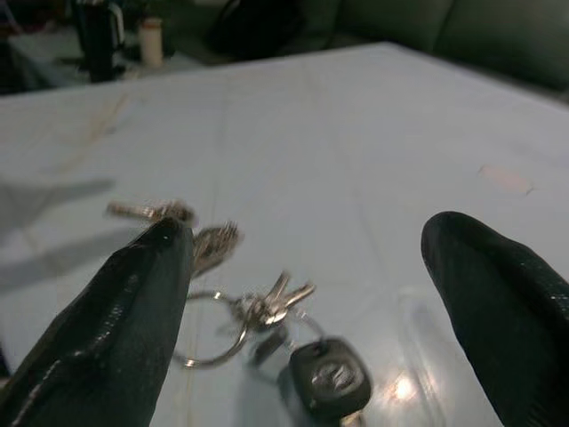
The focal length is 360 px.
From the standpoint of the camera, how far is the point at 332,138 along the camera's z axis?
37.2 centimetres

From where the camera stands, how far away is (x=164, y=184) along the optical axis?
26.2 centimetres

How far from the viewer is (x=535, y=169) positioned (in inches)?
15.53

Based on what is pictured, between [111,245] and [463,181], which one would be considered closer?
[111,245]

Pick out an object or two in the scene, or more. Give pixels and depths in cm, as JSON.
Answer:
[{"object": "black car key", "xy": [328, 382], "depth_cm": 15.0}]

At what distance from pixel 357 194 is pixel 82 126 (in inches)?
9.55

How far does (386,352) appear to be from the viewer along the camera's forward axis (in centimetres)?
17.8

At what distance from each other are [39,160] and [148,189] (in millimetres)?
86

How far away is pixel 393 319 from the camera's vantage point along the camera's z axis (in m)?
0.195

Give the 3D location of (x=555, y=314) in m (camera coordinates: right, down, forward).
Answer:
(0.046, 0.017, 0.060)

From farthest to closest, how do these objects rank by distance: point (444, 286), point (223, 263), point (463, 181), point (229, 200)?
point (463, 181)
point (229, 200)
point (223, 263)
point (444, 286)

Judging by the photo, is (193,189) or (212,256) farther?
(193,189)

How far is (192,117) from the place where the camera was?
35.9 cm

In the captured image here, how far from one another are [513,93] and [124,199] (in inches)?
32.89

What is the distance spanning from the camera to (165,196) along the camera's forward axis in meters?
0.250

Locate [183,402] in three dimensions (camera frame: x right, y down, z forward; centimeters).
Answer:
(-4.0, 7.8, 14.7)

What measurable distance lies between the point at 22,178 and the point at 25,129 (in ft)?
0.244

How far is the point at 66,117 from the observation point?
320 millimetres
